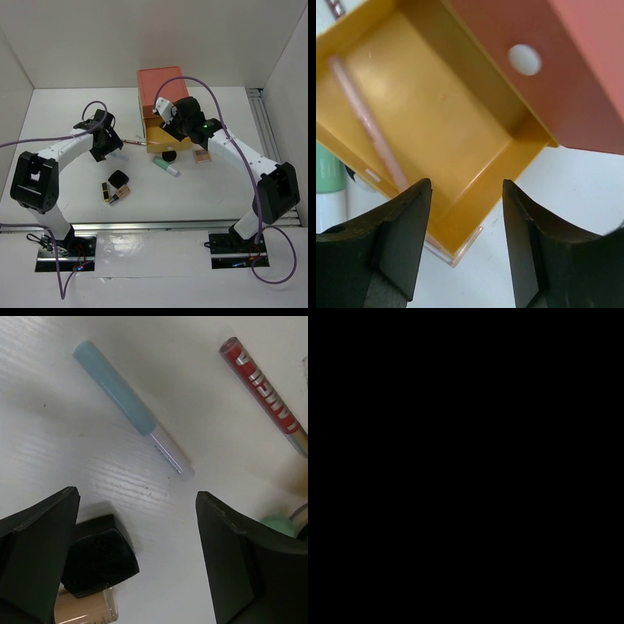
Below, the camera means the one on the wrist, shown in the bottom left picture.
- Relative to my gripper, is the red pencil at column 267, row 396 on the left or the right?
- I'd say right.
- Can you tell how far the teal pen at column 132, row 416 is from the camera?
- About 178mm from the camera.
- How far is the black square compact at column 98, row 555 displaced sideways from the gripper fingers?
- Around 33mm left.
